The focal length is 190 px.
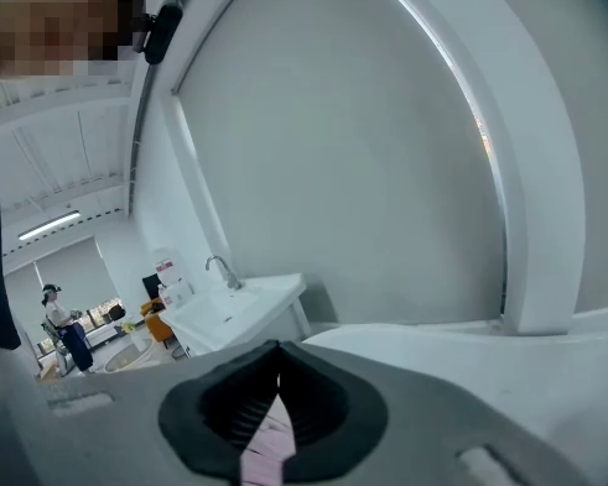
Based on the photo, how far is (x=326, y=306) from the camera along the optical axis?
1.057 m

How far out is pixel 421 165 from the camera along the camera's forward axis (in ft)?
2.005

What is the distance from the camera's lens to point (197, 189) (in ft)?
4.253

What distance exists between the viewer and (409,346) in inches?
22.55

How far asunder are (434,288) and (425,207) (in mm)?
337

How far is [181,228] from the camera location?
5.009ft

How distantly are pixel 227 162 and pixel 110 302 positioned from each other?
14.865 ft

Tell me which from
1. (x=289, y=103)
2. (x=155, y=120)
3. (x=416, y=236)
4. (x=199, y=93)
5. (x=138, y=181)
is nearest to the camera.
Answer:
(x=416, y=236)

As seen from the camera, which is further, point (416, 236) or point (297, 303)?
point (297, 303)

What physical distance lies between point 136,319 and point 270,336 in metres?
4.338

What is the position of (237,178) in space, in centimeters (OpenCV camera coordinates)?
(-42.1, -42.0, 112.0)

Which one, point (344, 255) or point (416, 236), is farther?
point (344, 255)

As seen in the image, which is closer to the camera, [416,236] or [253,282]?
[416,236]

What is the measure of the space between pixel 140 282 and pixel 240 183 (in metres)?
4.089

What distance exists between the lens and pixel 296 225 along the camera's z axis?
3.254ft

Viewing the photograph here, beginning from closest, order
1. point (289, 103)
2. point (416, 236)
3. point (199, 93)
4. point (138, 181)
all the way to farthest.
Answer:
point (416, 236)
point (289, 103)
point (199, 93)
point (138, 181)

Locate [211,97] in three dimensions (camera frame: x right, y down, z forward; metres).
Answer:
(-0.603, -1.027, 1.008)

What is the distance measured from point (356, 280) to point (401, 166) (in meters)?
0.536

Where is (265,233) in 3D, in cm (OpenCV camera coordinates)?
(-23.6, -6.3, 114.1)

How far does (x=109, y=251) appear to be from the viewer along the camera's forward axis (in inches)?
111.23

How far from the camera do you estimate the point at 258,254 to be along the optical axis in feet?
4.073

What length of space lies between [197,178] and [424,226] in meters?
1.516

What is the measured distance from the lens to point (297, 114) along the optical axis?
0.781 meters
